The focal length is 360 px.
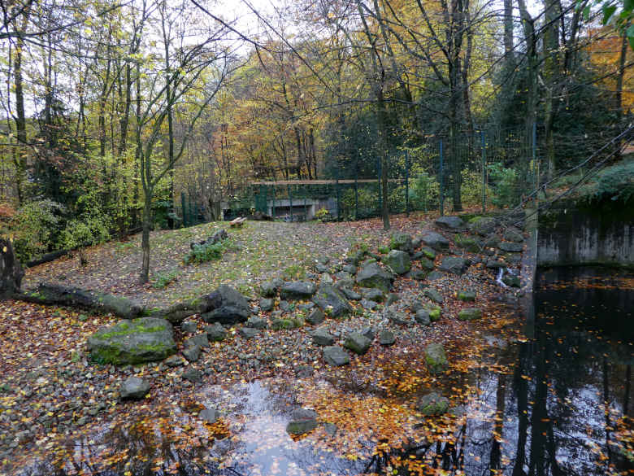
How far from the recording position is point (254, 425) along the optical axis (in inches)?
159

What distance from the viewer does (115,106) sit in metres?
11.0

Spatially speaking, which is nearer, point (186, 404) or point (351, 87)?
point (186, 404)

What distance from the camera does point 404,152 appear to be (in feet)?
41.4

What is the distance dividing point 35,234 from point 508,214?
10.9m

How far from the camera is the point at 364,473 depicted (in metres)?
3.28

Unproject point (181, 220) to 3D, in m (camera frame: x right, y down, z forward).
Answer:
(-5.83, -0.77, 15.44)

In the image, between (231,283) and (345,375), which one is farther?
(231,283)

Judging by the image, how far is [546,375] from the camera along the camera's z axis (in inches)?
187

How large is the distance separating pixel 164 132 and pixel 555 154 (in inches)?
610

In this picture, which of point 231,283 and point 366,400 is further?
point 231,283

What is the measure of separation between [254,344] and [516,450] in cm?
365

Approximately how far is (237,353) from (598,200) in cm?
969

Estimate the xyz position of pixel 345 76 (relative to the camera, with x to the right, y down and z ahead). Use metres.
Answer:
(0.77, -4.31, 9.59)

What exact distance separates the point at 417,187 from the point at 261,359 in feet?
25.8

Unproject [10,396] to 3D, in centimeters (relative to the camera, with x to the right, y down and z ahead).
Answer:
(-363, 188, 425)

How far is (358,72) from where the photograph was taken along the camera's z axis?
9.28 m

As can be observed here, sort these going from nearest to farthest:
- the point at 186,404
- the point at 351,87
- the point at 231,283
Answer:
1. the point at 186,404
2. the point at 231,283
3. the point at 351,87

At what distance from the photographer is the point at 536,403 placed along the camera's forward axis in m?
4.15

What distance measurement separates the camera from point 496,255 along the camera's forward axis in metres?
9.03

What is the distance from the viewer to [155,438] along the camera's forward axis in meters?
3.82

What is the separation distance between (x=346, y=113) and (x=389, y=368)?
36.5 feet

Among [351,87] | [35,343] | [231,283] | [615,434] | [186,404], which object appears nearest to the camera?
[615,434]
